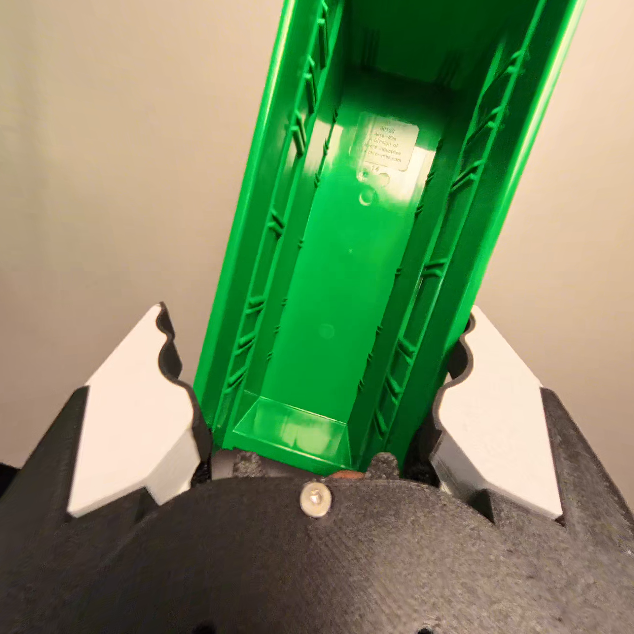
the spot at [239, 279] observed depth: 12 cm.
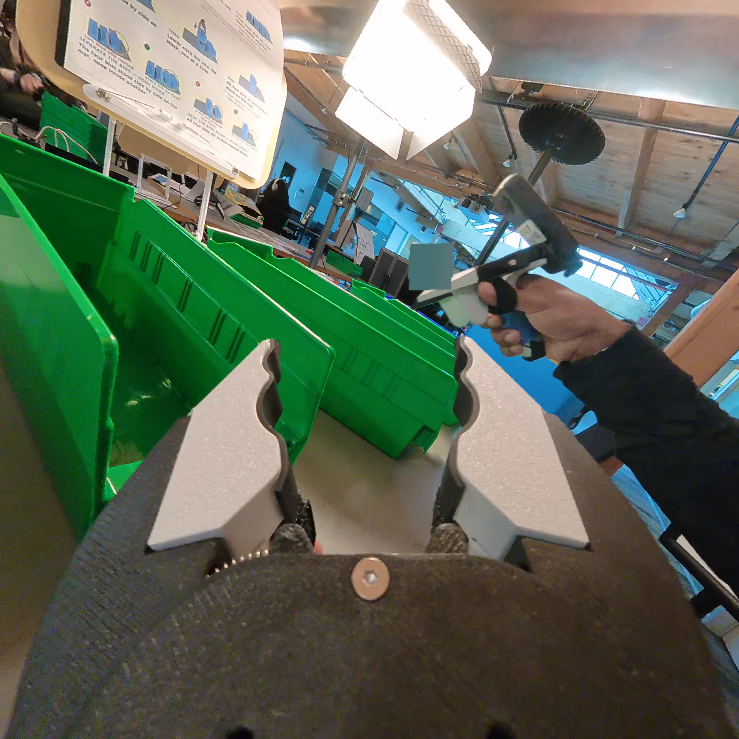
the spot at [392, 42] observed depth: 53 cm.
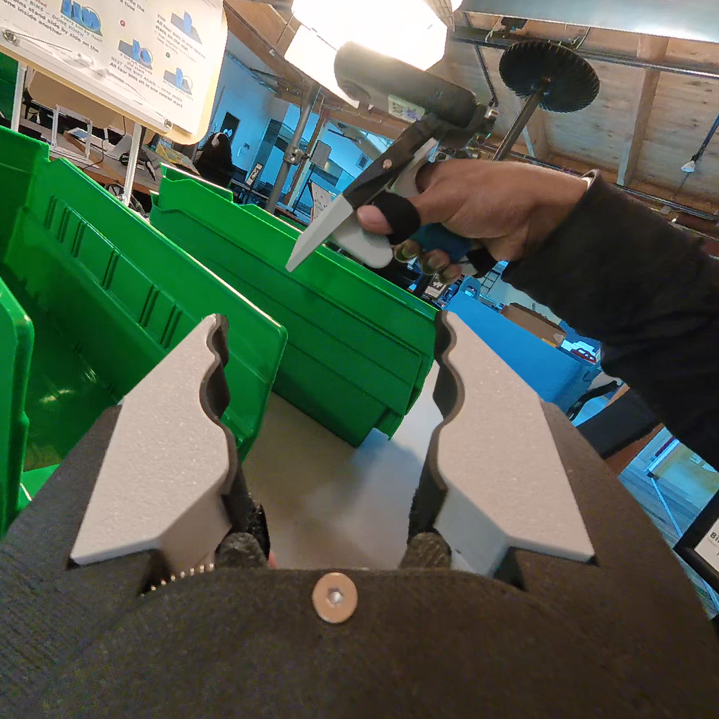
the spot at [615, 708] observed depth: 4 cm.
